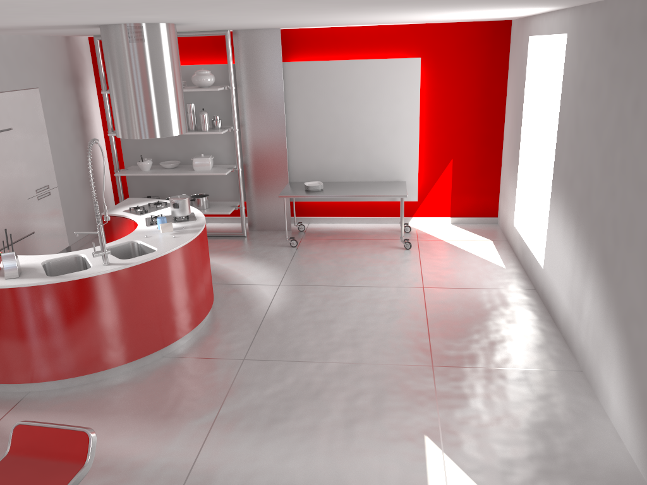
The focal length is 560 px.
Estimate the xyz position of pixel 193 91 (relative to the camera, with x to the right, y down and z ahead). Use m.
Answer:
(-1.69, -1.96, 7.27)

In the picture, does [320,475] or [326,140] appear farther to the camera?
[326,140]

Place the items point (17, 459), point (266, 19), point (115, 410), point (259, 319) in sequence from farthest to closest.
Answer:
point (259, 319) > point (266, 19) > point (115, 410) > point (17, 459)

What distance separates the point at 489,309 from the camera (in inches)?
205

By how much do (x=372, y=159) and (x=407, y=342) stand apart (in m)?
3.22

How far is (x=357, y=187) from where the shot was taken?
7032mm

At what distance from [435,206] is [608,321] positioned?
163 inches

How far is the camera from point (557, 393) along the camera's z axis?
13.0 ft

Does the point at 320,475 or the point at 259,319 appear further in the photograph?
the point at 259,319

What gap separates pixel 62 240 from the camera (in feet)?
22.8

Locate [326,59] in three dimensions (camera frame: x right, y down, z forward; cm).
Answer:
(4, -237, 723)

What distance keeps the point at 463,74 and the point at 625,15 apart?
3700 mm

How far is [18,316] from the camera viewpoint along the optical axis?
13.0 feet

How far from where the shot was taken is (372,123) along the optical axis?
7.13 metres

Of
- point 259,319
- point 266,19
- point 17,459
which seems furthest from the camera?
point 259,319

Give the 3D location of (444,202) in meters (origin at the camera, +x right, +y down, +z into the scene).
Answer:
(1.65, -0.55, 7.66)

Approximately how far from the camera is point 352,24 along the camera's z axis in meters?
6.43

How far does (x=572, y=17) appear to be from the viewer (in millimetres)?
4496

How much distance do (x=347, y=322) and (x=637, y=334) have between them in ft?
7.97

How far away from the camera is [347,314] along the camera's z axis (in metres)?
5.22

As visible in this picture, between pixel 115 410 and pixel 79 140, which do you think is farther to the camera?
pixel 79 140

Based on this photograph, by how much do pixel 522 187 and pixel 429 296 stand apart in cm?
195

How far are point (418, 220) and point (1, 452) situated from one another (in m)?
5.63
